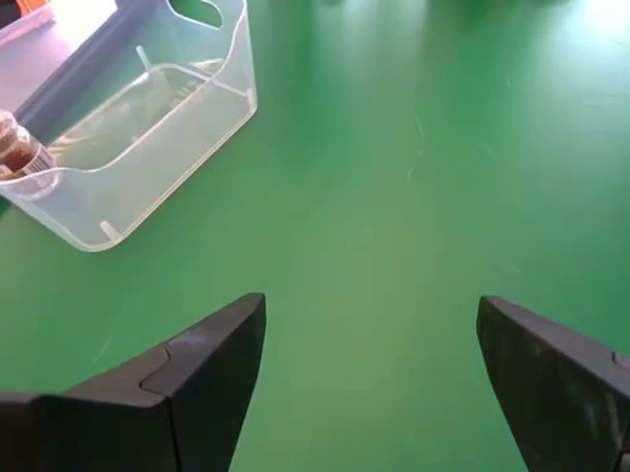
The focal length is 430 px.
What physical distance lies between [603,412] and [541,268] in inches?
8.13

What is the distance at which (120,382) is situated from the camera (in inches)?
2.49

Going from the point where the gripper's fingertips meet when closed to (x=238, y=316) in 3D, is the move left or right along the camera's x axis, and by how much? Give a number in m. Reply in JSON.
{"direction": "left", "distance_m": 0.031}

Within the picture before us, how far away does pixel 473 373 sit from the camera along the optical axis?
21.7 centimetres

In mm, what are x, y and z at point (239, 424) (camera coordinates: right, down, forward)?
(-16, 40, 90)

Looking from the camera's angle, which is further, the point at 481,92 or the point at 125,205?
the point at 481,92

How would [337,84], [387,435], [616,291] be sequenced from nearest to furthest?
[387,435], [616,291], [337,84]

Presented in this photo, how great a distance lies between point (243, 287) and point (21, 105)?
25.0 centimetres

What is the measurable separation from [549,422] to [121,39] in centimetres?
45.7

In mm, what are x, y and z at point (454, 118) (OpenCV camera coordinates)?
(107, -90, 321)

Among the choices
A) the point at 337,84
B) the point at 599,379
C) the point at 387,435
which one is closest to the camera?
the point at 599,379

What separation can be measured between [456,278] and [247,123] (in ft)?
0.658

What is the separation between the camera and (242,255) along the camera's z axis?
27.2 cm

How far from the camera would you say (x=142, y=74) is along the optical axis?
1.261 ft

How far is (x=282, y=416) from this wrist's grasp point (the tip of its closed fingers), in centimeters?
13.3

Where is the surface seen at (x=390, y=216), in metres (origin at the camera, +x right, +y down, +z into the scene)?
(0.050, -0.013, 0.277)

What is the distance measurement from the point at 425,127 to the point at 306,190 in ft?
0.347

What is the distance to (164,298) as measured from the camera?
10.26 inches

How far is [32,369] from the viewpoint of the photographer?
0.244 metres

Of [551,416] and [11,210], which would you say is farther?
[11,210]

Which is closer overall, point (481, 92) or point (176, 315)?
point (176, 315)

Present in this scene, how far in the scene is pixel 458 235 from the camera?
0.866 ft

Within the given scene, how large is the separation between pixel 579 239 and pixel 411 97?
0.165 m

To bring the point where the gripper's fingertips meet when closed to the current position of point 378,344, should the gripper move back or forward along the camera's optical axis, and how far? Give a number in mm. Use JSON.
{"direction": "forward", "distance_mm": 123}

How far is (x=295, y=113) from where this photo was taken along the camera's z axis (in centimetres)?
34.2

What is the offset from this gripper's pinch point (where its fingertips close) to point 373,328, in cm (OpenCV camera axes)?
(1.8, 3.2, 12.8)

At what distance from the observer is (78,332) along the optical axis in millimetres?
254
